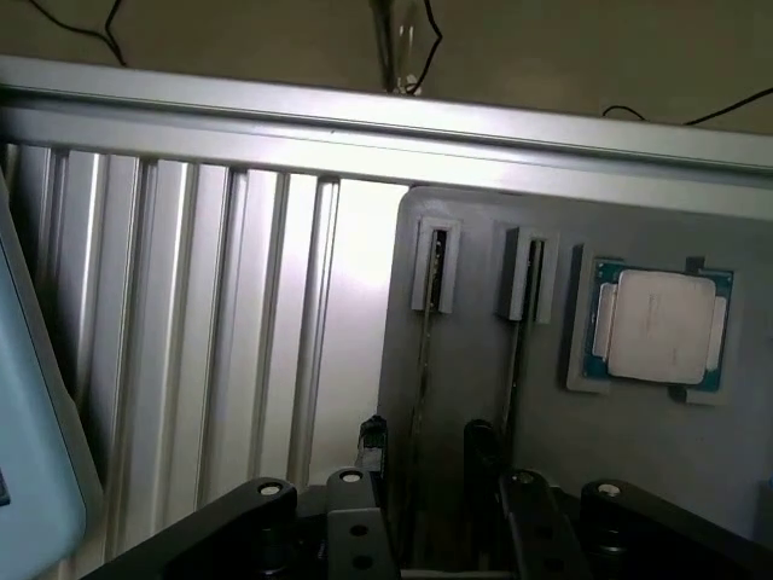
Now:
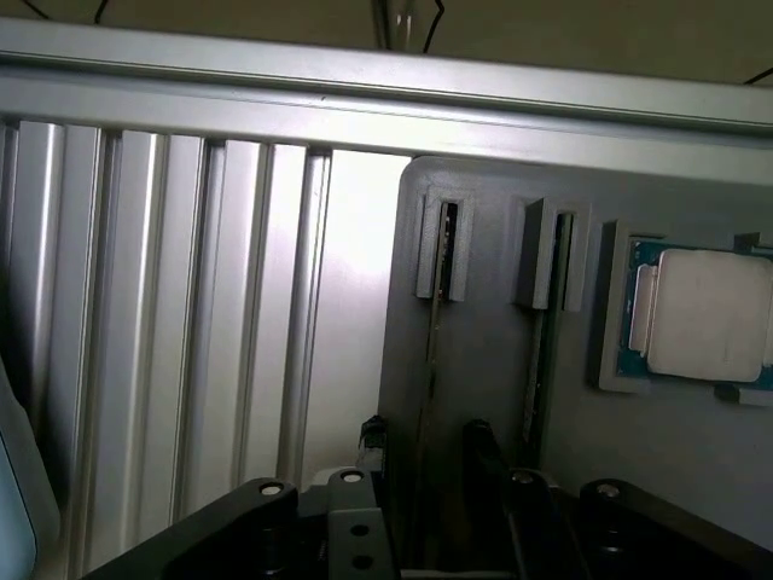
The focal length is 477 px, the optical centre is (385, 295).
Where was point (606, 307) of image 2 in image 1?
[574, 319]
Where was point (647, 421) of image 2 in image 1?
[610, 417]
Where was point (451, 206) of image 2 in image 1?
[440, 232]
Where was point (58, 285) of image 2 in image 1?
[100, 293]
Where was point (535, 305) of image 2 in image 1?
[511, 317]
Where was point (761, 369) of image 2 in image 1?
[705, 372]
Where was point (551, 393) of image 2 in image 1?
[526, 392]
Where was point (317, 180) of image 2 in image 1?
[326, 204]
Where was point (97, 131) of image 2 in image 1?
[135, 160]
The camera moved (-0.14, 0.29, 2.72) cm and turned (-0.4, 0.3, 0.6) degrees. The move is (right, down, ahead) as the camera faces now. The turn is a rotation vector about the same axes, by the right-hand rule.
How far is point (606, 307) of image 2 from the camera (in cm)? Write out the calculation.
Same point in image 1: (574, 319)
Lens distortion: small
Without the rotation = (574, 319) rotated by (0.4, -0.3, -0.6) degrees = (571, 314)
Shift in x = 571 - 606 = -35 px
Pixels from centre = 571 - 385 = 186 px
Depth = (focal length × move right - pixels from centre × move ahead) / shift = (477 × (-0.14) - 186 × 2.72) / (-35) = (-66.78 - 505.92) / (-35) = -572.7 / (-35) = 16.4 cm
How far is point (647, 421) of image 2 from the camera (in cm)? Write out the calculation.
Same point in image 1: (610, 417)
Lens distortion: small
Without the rotation = (610, 417) rotated by (0.4, -0.3, -0.6) degrees = (608, 411)
Shift in x = 608 - 647 = -39 px
Pixels from centre = 608 - 385 = 223 px
Depth = (focal length × move right - pixels from centre × move ahead) / shift = (477 × (-0.14) - 223 × 2.72) / (-39) = (-66.78 - 606.56) / (-39) = -673.34 / (-39) = 17.3 cm
